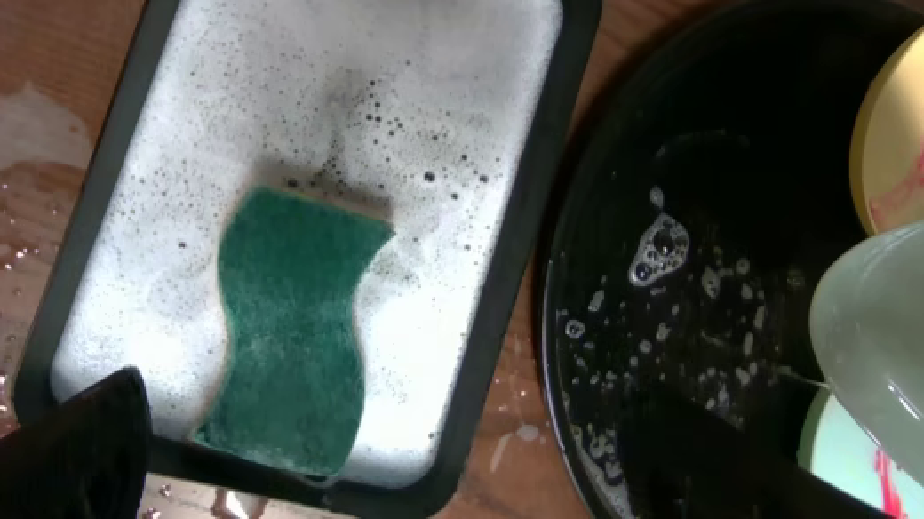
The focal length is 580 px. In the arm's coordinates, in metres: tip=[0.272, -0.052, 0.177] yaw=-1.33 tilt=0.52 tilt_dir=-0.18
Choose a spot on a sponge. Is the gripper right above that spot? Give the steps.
Sponge: pixel (295, 322)
Spot straight below the gripper: (295, 282)
Error right in the image ~ 0.000 m
Error up in the image ~ -0.017 m
Image right, in the arm's axes = (cos(yaw), sin(yaw)) = (cos(-1.33), sin(-1.33)) = (0.238, -0.971)
Image up, in the arm's axes = (-sin(yaw), cos(yaw)) = (0.971, 0.238)
Move = error right * image right + error up * image up = 0.000 * (0.238, -0.971) + (-0.017) * (0.971, 0.238) = (-0.017, -0.004) m
Target = tip + move = (0.272, -0.052) + (-0.017, -0.004) = (0.255, -0.056) m
Length of the move = sqrt((-0.017)**2 + (-0.004)**2) = 0.017 m
Lined up (within 0.02 m)? 0.017 < 0.02, so yes
